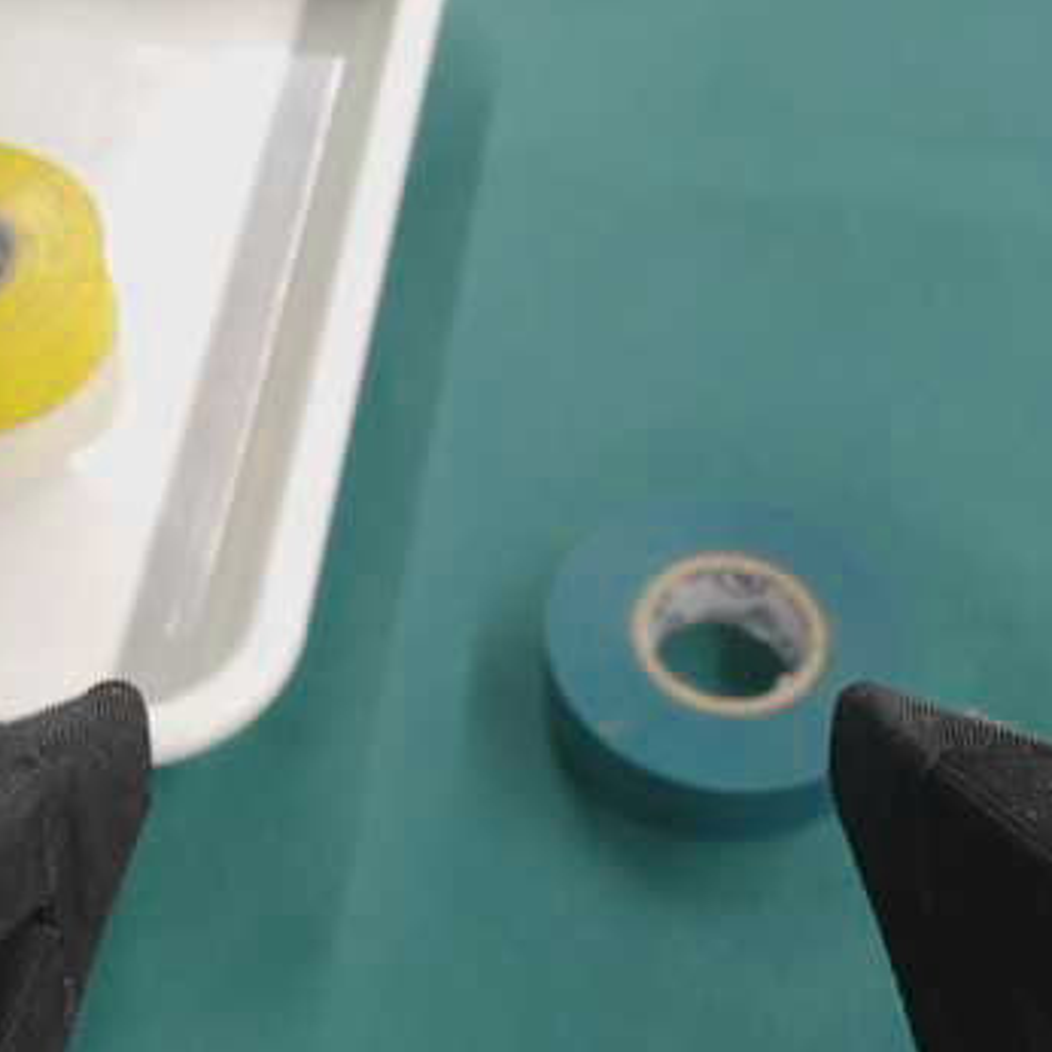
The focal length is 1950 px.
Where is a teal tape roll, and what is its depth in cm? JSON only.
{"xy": [700, 761], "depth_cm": 36.1}
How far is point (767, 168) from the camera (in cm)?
48.4
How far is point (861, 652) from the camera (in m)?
0.38
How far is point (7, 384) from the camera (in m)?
0.41
